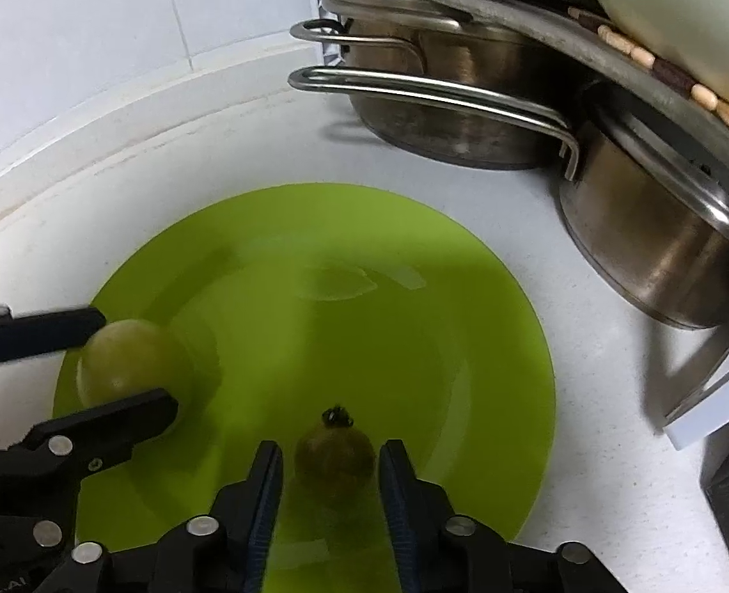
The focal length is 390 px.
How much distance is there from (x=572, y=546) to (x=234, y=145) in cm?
32.1

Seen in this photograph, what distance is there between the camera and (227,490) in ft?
0.278

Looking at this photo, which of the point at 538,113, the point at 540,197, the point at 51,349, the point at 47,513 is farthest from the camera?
the point at 540,197

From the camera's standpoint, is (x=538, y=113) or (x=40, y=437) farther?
(x=538, y=113)

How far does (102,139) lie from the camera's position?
0.292 m

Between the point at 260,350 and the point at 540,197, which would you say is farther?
the point at 540,197

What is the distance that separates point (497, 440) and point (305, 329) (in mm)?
94

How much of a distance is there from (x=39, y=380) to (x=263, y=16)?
0.350 meters

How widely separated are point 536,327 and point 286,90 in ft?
1.071

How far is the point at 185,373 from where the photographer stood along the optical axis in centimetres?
13.6

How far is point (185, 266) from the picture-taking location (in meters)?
0.192

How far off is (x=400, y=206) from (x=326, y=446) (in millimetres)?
133

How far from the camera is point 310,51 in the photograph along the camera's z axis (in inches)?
13.02

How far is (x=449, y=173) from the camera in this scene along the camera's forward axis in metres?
0.257

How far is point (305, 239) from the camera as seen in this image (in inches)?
8.04

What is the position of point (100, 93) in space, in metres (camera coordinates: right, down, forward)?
(-0.236, -0.200, 0.271)

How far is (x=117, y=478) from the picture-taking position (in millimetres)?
124

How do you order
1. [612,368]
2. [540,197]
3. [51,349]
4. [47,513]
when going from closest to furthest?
1. [47,513]
2. [51,349]
3. [612,368]
4. [540,197]

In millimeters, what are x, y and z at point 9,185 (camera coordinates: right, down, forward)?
(-342, -125, 259)

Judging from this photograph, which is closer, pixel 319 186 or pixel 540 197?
pixel 319 186

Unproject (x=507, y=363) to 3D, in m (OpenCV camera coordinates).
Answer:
(0.058, 0.025, 0.150)

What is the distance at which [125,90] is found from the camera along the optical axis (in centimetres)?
28.1

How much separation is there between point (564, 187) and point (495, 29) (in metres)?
0.102
